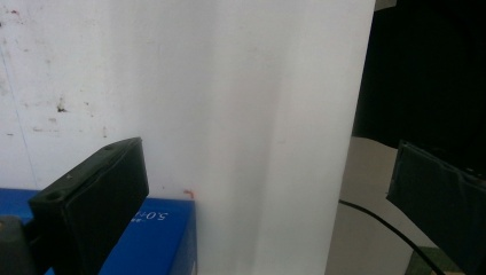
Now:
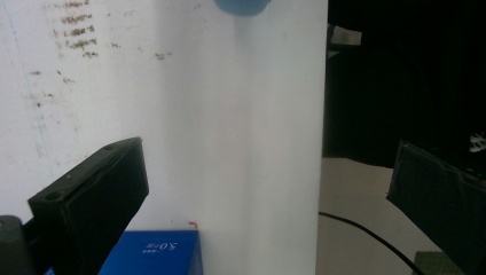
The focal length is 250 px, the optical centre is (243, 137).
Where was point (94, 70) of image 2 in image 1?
out of view
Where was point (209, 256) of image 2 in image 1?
[204, 231]
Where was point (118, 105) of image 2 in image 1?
[103, 37]
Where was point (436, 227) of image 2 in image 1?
on the gripper
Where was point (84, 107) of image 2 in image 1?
[60, 35]
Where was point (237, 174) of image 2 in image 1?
[246, 137]
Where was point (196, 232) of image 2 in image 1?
[192, 202]
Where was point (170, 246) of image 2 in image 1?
[158, 216]
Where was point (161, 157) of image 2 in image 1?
[154, 108]
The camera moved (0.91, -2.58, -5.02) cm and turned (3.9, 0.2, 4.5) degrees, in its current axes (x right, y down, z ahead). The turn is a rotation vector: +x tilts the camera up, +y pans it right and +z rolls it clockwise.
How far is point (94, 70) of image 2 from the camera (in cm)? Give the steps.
Match in image 1: out of view, so can't triangulate
Depth ≈ 24.6 cm
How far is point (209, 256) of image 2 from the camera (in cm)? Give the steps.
Match in image 1: (204, 231)
Lens distortion: small
Corrected for the turn = (204, 231) rotated by (-3.9, -0.2, -4.5) degrees = (210, 254)
Parallax in y = 254 − 256 = -2 px, too small to triangulate
Depth ≈ 30.1 cm
